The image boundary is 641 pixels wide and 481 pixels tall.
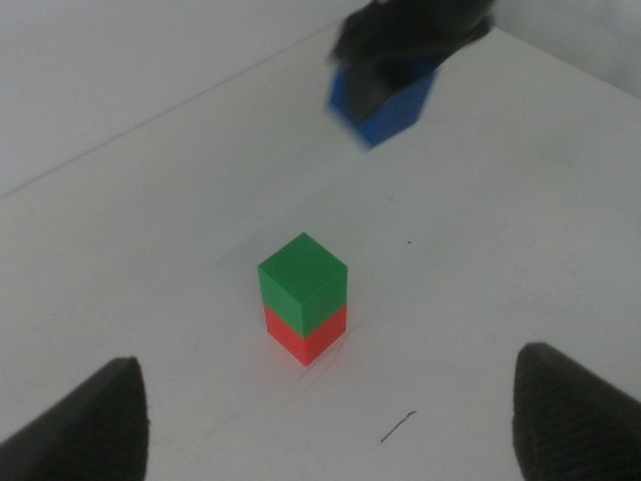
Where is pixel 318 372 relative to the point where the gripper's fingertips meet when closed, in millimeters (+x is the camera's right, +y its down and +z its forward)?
(-5, 85, 413)

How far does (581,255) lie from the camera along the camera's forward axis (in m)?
0.607

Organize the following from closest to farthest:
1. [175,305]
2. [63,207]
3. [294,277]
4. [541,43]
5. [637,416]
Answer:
[637,416]
[294,277]
[175,305]
[63,207]
[541,43]

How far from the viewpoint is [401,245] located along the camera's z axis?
627 mm

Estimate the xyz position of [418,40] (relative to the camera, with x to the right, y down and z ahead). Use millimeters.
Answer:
(55, -111, 339)

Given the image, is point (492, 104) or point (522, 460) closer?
point (522, 460)

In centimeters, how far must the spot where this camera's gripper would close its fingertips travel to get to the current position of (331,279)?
34.9

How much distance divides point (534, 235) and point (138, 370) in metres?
0.571

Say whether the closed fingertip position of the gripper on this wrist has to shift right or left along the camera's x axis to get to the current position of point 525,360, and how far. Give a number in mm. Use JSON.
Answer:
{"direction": "right", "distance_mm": 35}

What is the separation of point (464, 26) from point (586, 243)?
35.4 cm

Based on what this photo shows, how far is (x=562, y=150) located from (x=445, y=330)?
0.955 ft

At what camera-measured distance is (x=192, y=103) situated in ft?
2.596

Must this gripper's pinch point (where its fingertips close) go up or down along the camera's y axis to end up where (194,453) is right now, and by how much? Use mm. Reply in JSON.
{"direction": "down", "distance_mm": 140}

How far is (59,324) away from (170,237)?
0.139 metres

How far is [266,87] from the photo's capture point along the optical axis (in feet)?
2.657

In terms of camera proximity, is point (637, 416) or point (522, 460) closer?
point (637, 416)

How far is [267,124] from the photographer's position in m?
0.762

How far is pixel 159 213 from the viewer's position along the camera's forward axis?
663mm

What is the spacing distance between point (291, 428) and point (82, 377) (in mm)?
192

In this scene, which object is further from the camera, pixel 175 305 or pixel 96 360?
pixel 175 305

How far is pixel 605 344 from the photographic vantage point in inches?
21.38

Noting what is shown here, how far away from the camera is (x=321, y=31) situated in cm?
87.0

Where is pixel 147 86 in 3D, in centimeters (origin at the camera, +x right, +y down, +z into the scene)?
(-20.4, -18.2, 71.4)

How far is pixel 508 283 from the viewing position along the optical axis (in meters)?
0.588

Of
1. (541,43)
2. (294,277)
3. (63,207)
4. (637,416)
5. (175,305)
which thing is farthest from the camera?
(541,43)

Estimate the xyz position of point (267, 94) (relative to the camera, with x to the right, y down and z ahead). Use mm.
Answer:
(-70, -194, 801)

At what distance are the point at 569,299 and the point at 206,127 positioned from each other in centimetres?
46.4
